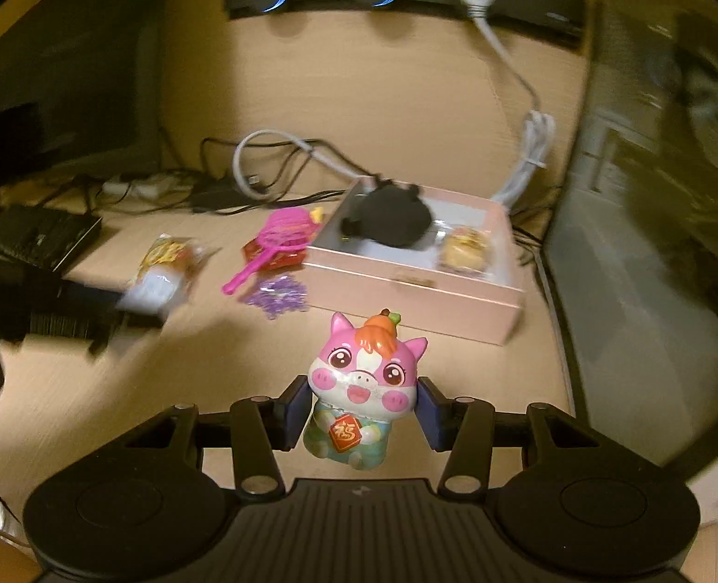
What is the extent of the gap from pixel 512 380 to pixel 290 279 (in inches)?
9.62

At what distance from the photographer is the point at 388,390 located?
0.11 meters

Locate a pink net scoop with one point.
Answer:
[283, 235]

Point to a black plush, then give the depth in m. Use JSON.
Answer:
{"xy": [389, 217], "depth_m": 0.390}

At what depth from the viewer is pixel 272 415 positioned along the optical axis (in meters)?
0.09

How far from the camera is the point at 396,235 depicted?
0.41m

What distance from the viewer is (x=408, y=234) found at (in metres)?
0.41

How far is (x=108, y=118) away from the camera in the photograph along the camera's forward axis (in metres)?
0.36

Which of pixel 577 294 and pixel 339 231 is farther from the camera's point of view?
pixel 339 231

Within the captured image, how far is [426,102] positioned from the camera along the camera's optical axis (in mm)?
403

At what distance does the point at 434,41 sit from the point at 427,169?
7.28 inches

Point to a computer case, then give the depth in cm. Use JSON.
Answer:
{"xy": [634, 267], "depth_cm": 19.4}

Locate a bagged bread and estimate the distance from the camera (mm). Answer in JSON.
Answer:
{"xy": [172, 254], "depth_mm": 339}

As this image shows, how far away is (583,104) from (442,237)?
246 mm

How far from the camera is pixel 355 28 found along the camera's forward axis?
0.36 metres

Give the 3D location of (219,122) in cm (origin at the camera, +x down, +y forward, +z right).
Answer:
(-27.5, 48.3, -22.7)

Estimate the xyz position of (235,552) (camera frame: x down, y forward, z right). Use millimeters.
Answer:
(39, 38, -19)

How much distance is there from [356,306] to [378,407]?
0.21 m

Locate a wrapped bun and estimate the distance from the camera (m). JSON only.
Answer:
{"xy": [466, 247], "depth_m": 0.378}

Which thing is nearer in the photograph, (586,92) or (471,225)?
(586,92)

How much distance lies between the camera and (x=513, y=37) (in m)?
0.31

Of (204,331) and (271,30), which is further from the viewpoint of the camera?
(271,30)

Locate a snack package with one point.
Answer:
[144,286]
